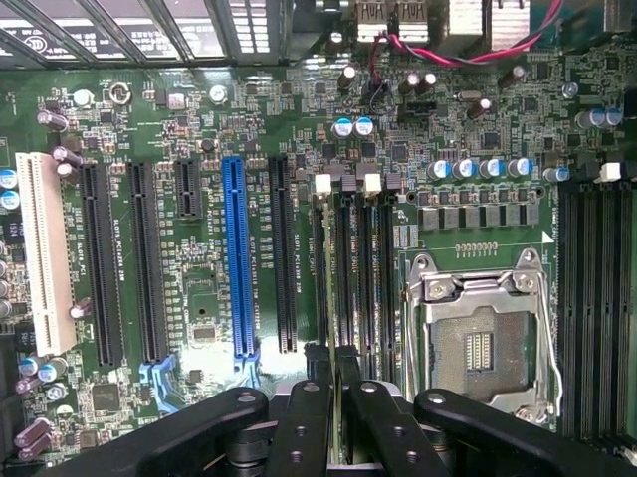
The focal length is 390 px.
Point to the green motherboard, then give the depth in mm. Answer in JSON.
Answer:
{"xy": [200, 119], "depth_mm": 178}

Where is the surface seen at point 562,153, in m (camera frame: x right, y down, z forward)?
(0.124, -0.045, 0.195)

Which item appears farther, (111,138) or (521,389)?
(521,389)

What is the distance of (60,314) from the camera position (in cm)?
16.8

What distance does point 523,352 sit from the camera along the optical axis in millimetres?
199

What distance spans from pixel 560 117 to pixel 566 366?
12.8 cm

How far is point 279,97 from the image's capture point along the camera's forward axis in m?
0.181

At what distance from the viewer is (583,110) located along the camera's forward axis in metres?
0.195

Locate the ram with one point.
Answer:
(335, 405)

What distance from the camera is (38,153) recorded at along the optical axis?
15.9cm

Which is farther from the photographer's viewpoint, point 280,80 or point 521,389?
point 521,389

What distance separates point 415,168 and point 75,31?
0.491 ft

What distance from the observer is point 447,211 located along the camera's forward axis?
0.616 ft

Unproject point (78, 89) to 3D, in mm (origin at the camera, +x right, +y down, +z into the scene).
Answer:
(-106, -68, 172)

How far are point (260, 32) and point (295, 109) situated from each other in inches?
1.60

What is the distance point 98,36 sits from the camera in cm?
14.6

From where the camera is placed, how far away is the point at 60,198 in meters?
0.172

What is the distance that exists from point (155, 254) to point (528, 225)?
18.2 centimetres

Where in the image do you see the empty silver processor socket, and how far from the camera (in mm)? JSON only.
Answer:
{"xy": [478, 343], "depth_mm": 196}
